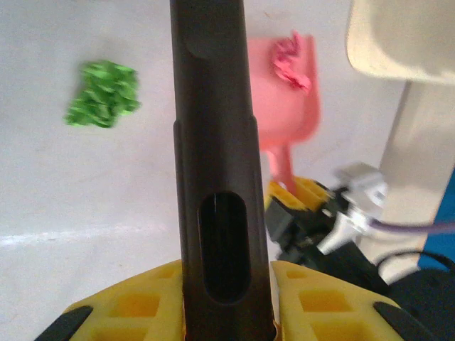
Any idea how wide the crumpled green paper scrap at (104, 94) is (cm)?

5.7 centimeters.

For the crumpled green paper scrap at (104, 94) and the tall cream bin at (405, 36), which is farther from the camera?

The tall cream bin.

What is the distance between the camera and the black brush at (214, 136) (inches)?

2.9 inches.

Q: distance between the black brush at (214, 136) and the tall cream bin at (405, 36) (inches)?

17.0 inches.

